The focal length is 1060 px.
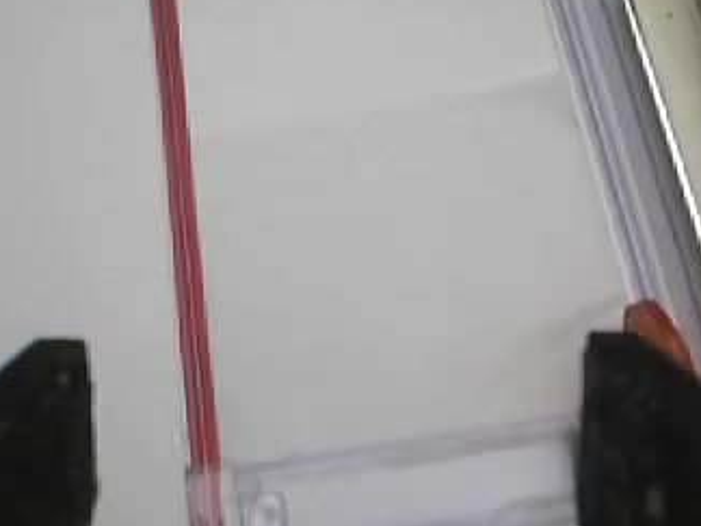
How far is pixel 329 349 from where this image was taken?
39.0 cm

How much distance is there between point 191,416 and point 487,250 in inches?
4.90

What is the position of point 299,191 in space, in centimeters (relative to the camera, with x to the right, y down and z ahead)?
(-2.0, -2.8, 41.0)

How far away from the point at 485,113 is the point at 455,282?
7.1 centimetres

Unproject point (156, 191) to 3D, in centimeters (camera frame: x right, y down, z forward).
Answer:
(-7.6, -2.8, 41.3)

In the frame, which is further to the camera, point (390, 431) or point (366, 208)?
point (366, 208)

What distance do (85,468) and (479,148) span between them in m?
0.31

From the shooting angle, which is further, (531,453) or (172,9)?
(172,9)

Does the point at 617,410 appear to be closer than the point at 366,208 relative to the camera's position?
Yes

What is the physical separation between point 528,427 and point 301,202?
11.8 centimetres

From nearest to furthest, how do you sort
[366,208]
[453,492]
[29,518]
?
[29,518] → [453,492] → [366,208]

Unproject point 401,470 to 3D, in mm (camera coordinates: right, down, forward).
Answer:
(17, 71, 376)

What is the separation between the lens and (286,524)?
0.37 m

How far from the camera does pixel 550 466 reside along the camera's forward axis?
0.37 meters

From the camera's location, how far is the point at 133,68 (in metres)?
0.43

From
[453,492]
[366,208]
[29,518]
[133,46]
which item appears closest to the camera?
[29,518]

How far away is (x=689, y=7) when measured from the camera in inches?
16.71

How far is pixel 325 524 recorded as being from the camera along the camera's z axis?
37.2cm

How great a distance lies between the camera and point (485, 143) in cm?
41.3

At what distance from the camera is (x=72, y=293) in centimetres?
40.2

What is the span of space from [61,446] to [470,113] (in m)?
0.33

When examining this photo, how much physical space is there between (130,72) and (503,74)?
15.2 centimetres

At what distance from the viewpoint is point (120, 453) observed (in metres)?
0.38
